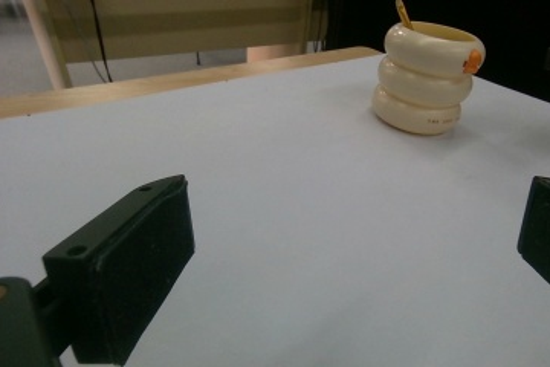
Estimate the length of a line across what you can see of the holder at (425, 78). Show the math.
True size ≈ 12.8 cm
Edge pixels: (398, 127), (442, 25)
Size in pixels = √((442 − 398)² + (127 − 25)²) = 111 px
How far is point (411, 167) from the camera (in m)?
0.31
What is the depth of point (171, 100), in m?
0.36
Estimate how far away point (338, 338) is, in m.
0.17
